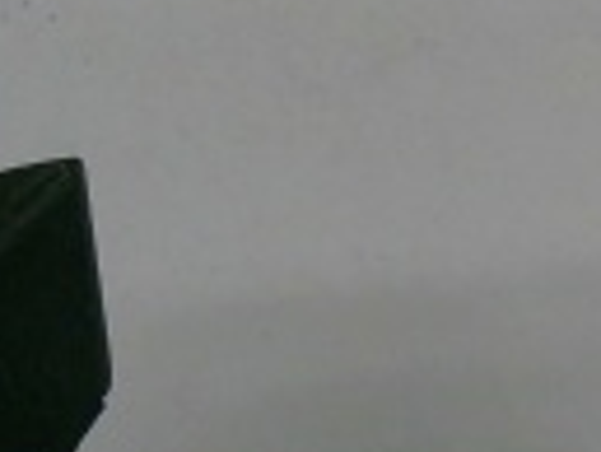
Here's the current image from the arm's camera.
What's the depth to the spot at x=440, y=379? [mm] 178 mm.
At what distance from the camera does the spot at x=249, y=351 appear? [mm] 185 mm.
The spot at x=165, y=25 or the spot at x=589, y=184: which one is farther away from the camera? The spot at x=165, y=25.
